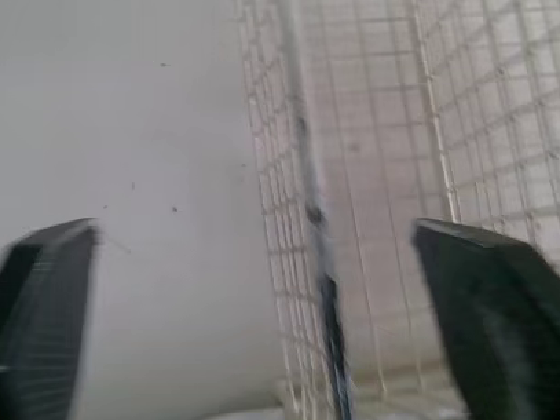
Compute the norm of the vector from pixel (139,121) to pixel (557,276). Answer in meters.
approx. 0.158 m
I want to know how far pixel (230,373) is from the camera. Answer in meters.
approx. 0.191 m
dist pixel (8,269) to pixel (120,159) (meters)?
approx. 0.130 m
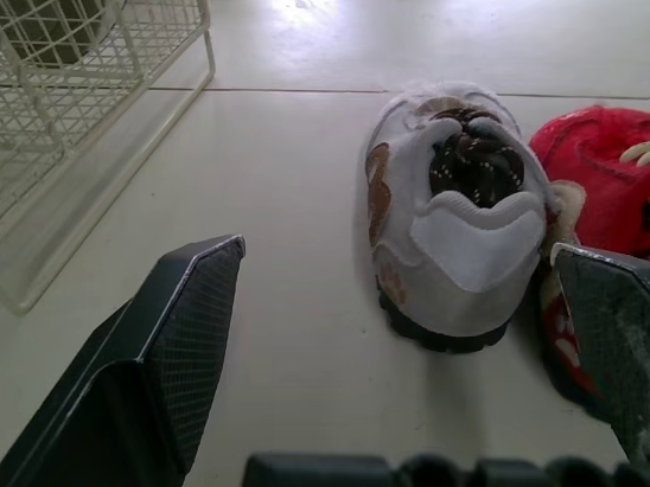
Compute the norm of the vector from pixel (332,351) to pixel (527,391). Answer in meters.
approx. 0.068 m
I want to know how far pixel (467,45) is from the camera. Answer in meters.
approx. 0.339 m
dist pixel (497,293) to pixel (467,45) (meters)?
approx. 0.262 m
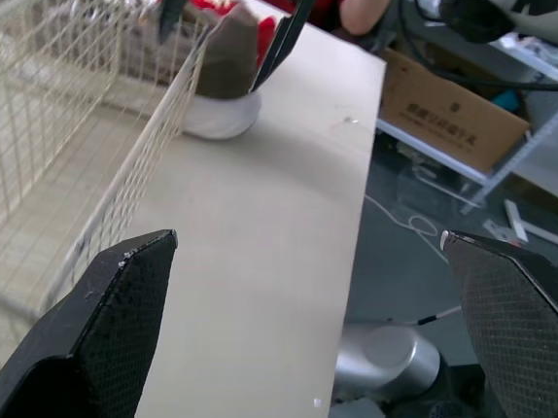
Compute the norm of the vector from pixel (240,119) to pixel (217,231). Answer in meters.
approx. 0.133 m
I want to know how far pixel (255,32) is from the camera. Answer in meters.
approx. 0.332 m
dist pixel (536,24) to pixel (303,265) (meters)?
approx. 0.263 m
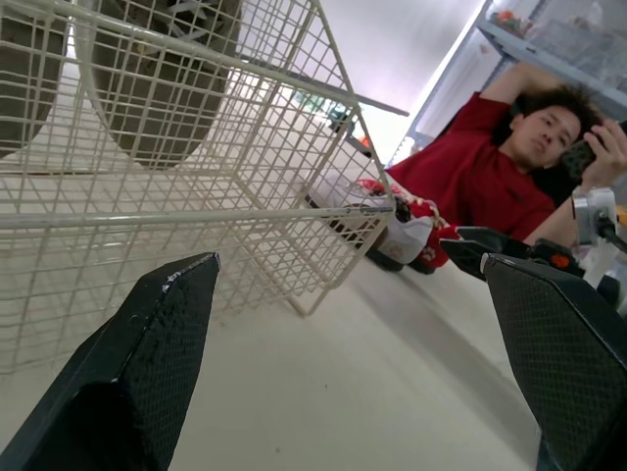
Compute the norm of the vector from pixel (104,177) to pixel (605,336). Answer in meters.
approx. 0.304 m
I want to know how far pixel (104,177) is from the camera. Answer in meters.
approx. 0.282 m
dist pixel (575,327) to pixel (171,316) (meters)?
approx. 0.072 m
